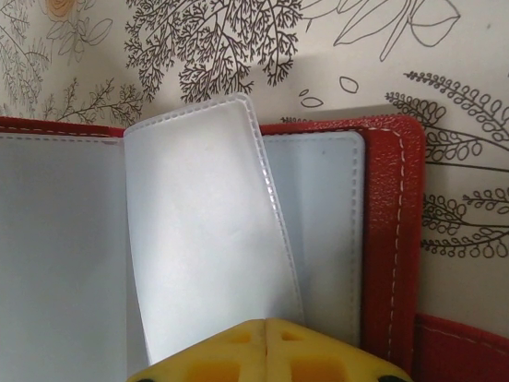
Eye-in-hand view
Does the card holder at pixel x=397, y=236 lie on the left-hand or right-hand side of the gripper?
Right
